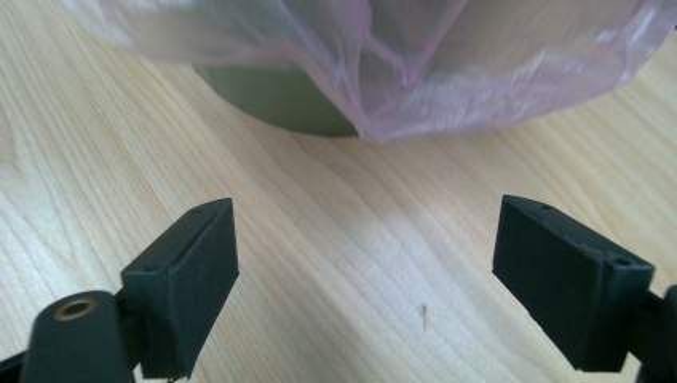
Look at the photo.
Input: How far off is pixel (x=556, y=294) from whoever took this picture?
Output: ~7.3 centimeters
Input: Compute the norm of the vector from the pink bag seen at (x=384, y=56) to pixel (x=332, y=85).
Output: ~1.8 centimeters
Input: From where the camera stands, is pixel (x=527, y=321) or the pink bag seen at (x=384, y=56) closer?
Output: The pink bag seen at (x=384, y=56)
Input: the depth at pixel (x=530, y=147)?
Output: ~21.3 centimeters
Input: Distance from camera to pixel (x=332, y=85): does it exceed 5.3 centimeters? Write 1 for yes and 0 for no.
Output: 1
